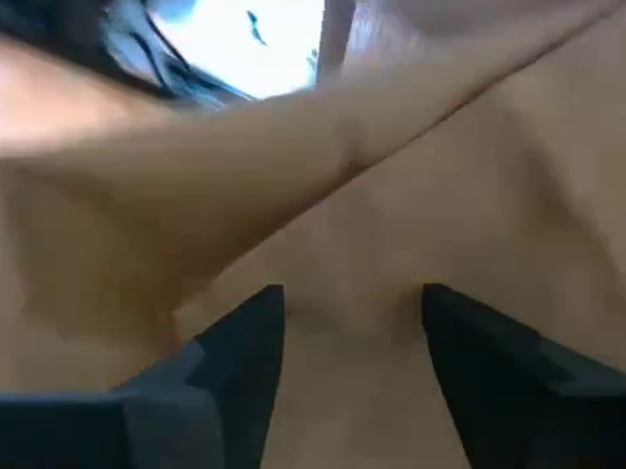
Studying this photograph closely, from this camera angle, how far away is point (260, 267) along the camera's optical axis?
0.124 metres

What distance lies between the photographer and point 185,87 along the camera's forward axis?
0.450m

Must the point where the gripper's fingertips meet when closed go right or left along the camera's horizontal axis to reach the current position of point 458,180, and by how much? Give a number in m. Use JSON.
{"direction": "right", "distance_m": 0.024}

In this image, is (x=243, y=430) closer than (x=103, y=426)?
No

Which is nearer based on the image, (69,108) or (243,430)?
(243,430)

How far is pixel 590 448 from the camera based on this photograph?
4.9 cm

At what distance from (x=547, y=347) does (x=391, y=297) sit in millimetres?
48

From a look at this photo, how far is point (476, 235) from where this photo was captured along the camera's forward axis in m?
0.108

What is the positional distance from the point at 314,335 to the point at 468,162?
0.062 meters

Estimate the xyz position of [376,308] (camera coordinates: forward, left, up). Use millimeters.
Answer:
(114, -17, -20)

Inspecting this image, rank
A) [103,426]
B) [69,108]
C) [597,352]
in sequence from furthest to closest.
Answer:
1. [69,108]
2. [597,352]
3. [103,426]

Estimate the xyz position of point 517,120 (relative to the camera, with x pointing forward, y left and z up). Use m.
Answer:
(0.102, -0.050, 0.028)

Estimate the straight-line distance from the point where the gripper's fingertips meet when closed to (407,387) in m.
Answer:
0.024

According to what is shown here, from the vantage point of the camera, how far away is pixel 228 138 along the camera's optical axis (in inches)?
4.36

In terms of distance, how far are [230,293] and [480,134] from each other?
8.3cm

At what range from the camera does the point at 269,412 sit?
8.9 cm

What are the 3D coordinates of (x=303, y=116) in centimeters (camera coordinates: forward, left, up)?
(10.8, 0.2, 3.0)

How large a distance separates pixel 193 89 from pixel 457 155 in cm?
40.8

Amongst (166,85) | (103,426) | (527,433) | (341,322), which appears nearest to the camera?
(103,426)

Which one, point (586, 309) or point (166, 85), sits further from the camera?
point (166, 85)

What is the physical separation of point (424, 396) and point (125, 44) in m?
0.416

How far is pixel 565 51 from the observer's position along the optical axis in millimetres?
104

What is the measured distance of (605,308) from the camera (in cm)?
9.5

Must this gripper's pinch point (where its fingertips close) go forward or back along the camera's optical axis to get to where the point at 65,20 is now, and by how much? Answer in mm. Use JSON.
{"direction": "forward", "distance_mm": 259}

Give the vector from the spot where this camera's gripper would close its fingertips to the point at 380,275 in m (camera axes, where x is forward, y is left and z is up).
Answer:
(0.005, -0.004, 0.008)

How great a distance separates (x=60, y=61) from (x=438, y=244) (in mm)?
392

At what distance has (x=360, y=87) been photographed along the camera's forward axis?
106mm
